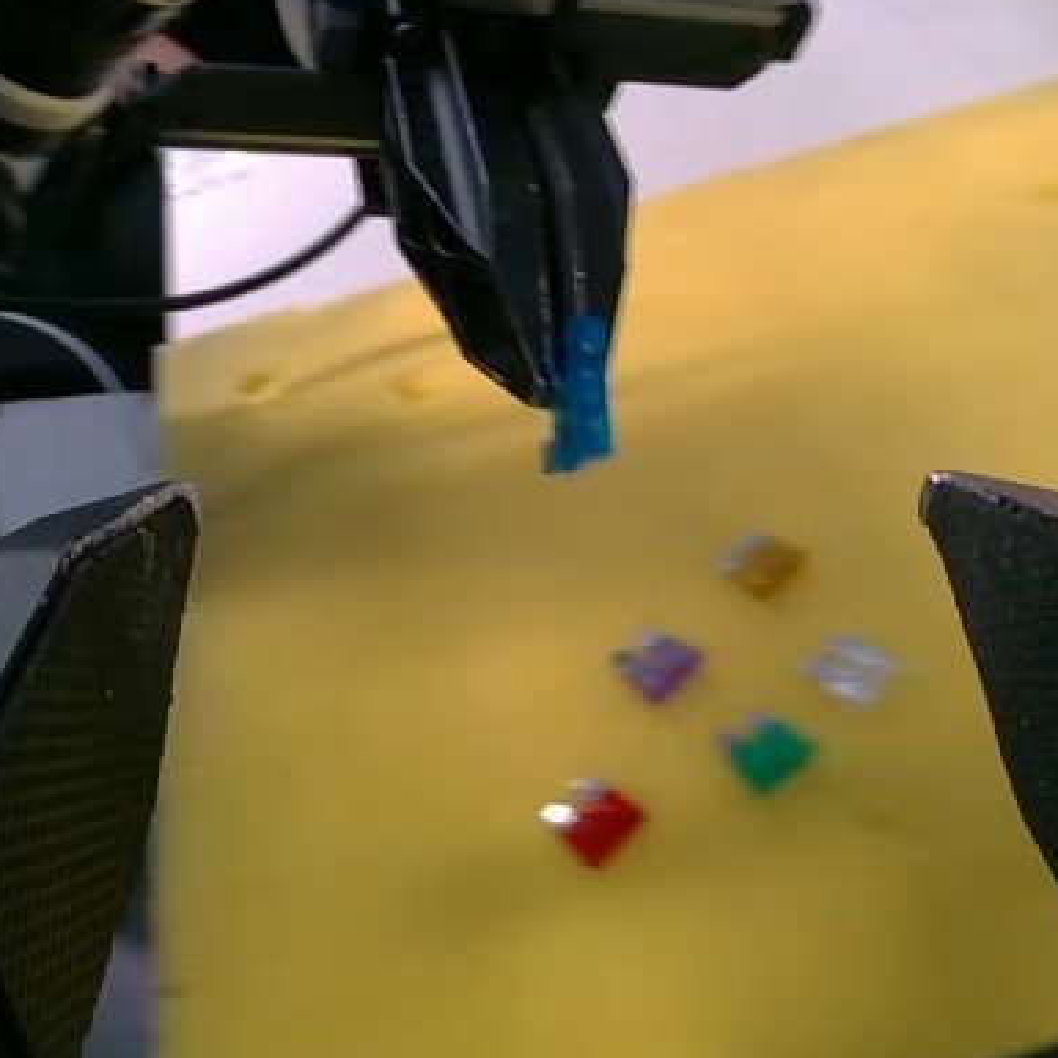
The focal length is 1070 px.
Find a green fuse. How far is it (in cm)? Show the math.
Location: (770, 748)
Opposite edges: (737, 772), (794, 728)
Size in pixels = √((794 - 737)² + (772 - 728)²) = 72 px
True size ≈ 1.9 cm
Distance = focal length · true size / size in pixels = 1070 · 1.9 / 72 = 28.2 cm
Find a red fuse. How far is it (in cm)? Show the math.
Location: (597, 817)
Opposite edges: (569, 792), (620, 843)
Size in pixels = √((620 - 569)² + (843 - 792)²) = 72 px
True size ≈ 1.7 cm
Distance = focal length · true size / size in pixels = 1070 · 1.7 / 72 = 25.3 cm
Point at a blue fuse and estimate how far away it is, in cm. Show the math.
Location: (581, 399)
Opposite edges: (578, 317), (578, 468)
Size in pixels = 468 - 317 = 151 px
True size ≈ 1.9 cm
Distance = focal length · true size / size in pixels = 1070 · 1.9 / 151 = 13.5 cm
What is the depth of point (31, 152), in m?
0.305
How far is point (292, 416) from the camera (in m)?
0.386
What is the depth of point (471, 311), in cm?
14.8
